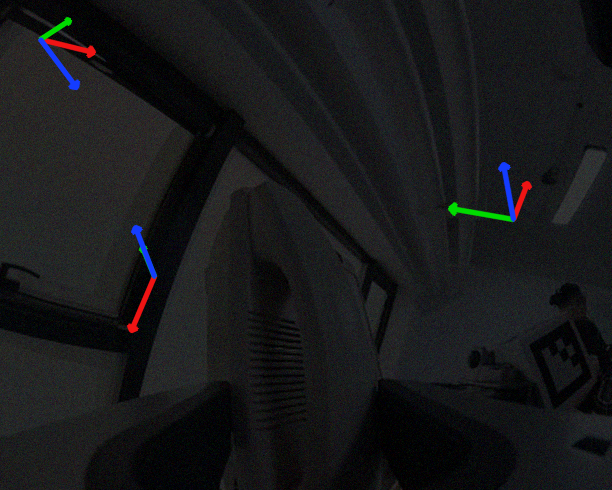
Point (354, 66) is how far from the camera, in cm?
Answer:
~77.2 centimetres
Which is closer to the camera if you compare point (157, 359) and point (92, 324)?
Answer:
Point (92, 324)
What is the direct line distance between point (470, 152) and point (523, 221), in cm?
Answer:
~333.9 centimetres
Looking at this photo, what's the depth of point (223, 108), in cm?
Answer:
~85.1 centimetres
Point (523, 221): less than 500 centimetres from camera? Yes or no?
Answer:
Yes
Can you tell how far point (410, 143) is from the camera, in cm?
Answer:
~98.6 centimetres
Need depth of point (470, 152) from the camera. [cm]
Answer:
~90.4 centimetres
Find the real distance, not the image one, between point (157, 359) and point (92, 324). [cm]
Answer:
~31.1 centimetres
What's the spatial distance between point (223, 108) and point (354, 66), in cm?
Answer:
~51.1 centimetres
